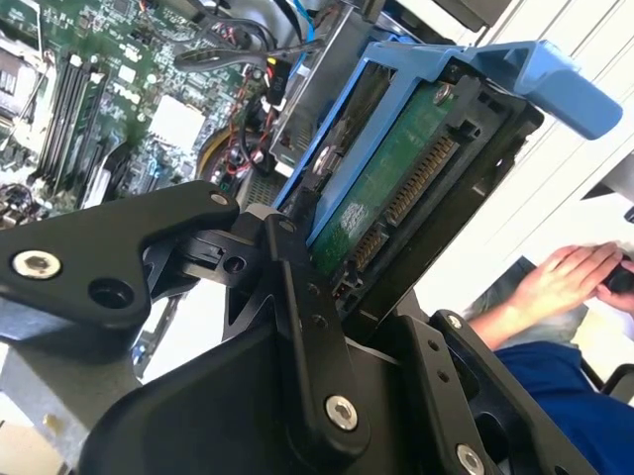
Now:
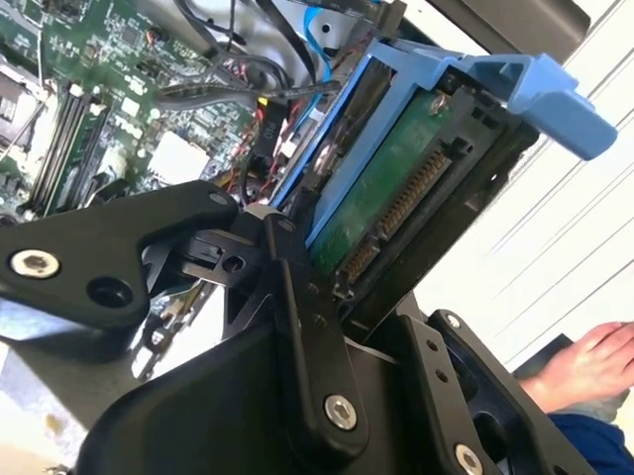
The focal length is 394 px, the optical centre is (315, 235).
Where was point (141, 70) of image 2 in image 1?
[135, 38]
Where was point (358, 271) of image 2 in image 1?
moved
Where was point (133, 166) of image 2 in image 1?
[134, 130]
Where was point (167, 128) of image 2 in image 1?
[163, 92]
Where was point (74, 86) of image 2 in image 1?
[74, 57]
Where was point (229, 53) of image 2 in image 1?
[217, 18]
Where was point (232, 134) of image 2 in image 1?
[224, 93]
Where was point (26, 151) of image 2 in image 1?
[30, 123]
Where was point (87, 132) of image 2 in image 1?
[90, 100]
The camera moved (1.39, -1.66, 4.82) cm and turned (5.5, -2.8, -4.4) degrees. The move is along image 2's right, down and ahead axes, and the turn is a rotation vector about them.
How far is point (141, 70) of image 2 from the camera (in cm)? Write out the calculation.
Same point in image 1: (135, 38)
Lens distortion: small
With the camera's turn undone = (135, 38) rotated by (-5.5, 2.8, 4.4) degrees = (178, 75)
Shift in x = 178 - 141 = 37 px
Pixels from centre = 178 - 315 = -137 px
Depth = (focal length × move right - pixels from centre × move ahead) / shift = (394 × 1.39 - (-137) × 4.82) / 37 = (547.66 - (-660.34)) / 37 = 1208 / 37 = 32.6 cm
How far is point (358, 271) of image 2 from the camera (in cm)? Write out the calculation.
Same point in image 1: it moved, so can't triangulate
Depth by eye ≈ 10.9 cm
